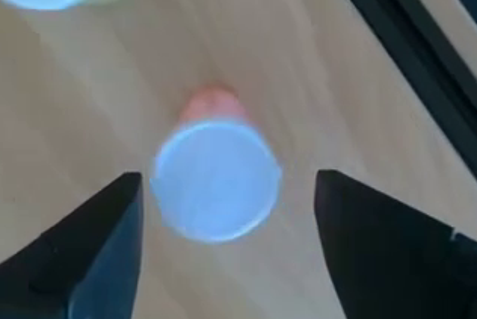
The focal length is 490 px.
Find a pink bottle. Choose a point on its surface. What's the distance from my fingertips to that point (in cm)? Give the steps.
Where the fingertips would meet: at (231, 197), depth ≈ 10.9 cm
Pink bottle: at (216, 176), depth ≈ 10.1 cm
Ahead = object depth - fingertip depth = 10.1 - 10.9 = -0.8 cm
Right of the fingertips ≈ -0.4 cm
Down from the fingertips ≈ -0.6 cm
Distance = sqrt(ahead^2 + right^2 + down^2) = sqrt((-0.8)^2 + (-0.4)^2 + (-0.6)^2) = 1.1 cm
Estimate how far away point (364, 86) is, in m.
0.155
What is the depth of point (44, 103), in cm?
16.3
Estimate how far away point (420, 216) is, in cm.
8.0
